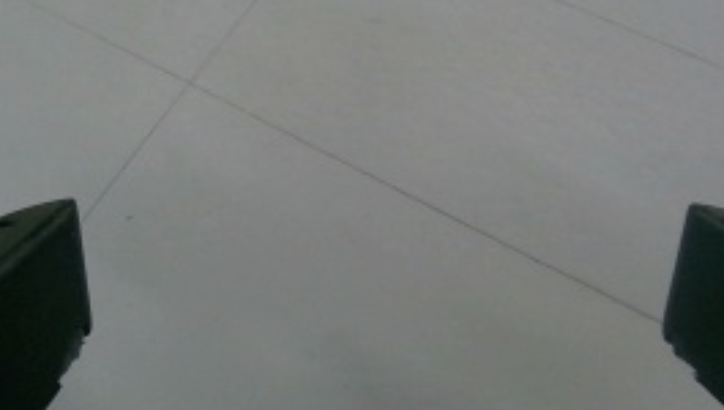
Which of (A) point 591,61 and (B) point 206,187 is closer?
(B) point 206,187

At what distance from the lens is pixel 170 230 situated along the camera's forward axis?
173 mm

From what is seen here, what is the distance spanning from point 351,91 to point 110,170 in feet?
0.264

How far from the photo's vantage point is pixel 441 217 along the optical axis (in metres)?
0.179

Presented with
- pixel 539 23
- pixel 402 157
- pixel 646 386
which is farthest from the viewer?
pixel 539 23

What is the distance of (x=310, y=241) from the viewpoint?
17.4cm

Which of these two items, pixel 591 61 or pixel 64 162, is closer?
pixel 64 162

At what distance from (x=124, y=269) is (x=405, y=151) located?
0.301ft

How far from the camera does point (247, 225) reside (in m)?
0.175

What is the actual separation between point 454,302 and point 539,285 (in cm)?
2.5

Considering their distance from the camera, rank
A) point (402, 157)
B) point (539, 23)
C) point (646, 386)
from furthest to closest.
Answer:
point (539, 23) > point (402, 157) > point (646, 386)

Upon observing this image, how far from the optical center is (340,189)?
0.595ft

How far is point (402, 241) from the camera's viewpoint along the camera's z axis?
0.176 meters

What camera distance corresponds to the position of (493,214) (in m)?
0.181

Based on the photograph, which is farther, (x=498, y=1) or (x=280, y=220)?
(x=498, y=1)

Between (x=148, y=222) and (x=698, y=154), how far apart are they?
0.559 ft

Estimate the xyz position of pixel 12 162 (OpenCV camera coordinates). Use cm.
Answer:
(-11.0, -1.3, 17.9)

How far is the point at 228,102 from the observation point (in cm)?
19.1

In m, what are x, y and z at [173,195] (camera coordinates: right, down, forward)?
(-0.058, -0.003, 0.178)

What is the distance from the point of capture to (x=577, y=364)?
0.541 ft

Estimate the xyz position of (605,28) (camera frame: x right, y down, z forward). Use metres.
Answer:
(0.083, -0.061, 0.209)

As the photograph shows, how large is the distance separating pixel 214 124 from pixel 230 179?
0.020 metres

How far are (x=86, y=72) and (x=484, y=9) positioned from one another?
0.139 meters
